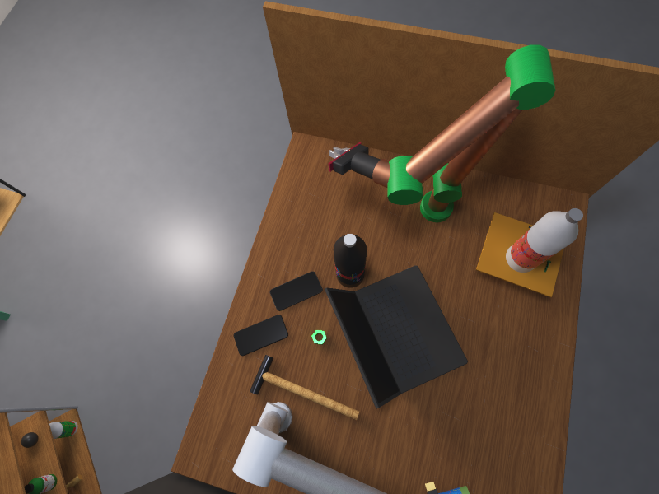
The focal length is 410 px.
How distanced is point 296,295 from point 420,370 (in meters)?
0.425

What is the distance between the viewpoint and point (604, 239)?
2.072m

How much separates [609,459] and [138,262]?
2.365m

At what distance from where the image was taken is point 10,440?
1491 mm

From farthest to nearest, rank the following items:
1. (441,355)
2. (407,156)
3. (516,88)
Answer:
1. (441,355)
2. (407,156)
3. (516,88)

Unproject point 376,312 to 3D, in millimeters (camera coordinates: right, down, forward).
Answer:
(142, 197, 1241)

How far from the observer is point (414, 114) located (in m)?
1.221

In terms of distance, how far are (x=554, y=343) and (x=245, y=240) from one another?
1.498 m

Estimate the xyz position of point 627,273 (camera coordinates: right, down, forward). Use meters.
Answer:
(1.448, 0.130, 2.008)

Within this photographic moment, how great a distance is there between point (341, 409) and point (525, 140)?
36.59 inches

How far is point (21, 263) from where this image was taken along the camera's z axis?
86.16 inches

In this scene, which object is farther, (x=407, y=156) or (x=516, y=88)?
(x=407, y=156)

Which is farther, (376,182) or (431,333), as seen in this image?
(431,333)

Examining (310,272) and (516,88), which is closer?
(516,88)

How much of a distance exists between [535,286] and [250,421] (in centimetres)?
89.0

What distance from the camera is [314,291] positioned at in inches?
50.25

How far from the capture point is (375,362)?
1.111 m

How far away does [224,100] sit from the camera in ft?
8.135

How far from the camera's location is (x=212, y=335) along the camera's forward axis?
6.592 feet

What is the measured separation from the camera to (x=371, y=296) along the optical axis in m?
1.257

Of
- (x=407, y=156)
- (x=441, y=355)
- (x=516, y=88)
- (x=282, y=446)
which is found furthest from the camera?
(x=441, y=355)

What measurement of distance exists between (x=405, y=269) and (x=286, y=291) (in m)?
0.377

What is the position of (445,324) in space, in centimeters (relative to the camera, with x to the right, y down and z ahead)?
(34.2, 23.0, 121.9)
